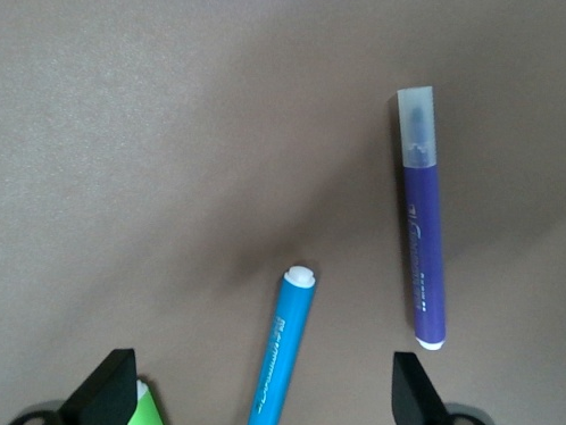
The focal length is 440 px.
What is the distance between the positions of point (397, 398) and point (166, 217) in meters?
0.128

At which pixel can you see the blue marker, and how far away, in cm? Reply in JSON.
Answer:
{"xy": [279, 371], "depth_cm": 22.4}

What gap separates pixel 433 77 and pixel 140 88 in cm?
13.3

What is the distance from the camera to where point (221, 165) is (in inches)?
8.05

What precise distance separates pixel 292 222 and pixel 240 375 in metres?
0.089

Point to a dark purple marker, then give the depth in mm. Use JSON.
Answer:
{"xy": [422, 228], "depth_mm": 206}

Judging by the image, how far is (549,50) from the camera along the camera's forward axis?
19.9cm

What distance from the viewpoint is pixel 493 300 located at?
0.233m

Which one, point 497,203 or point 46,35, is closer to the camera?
point 46,35

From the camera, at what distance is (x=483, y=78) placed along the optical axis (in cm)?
20.1

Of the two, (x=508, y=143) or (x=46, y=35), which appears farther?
(x=508, y=143)

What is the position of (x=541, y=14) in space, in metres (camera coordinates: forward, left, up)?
(0.195, -0.119, 0.091)

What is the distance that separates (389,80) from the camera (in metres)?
0.199

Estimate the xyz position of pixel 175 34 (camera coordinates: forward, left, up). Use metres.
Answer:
(0.188, 0.046, 0.076)

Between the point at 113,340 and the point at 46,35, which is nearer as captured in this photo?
the point at 46,35

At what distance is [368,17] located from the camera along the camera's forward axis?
0.626 ft

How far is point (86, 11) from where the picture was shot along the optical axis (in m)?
0.184

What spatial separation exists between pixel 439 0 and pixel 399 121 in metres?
0.055

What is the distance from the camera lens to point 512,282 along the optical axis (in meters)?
0.230
